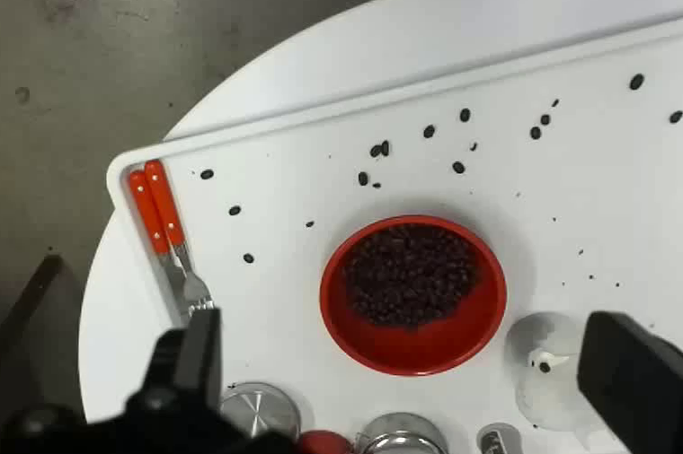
The red bowl has a depth from the camera of sixty-five centimetres.
The span of the red bowl from edge to edge is seventeen centimetres.
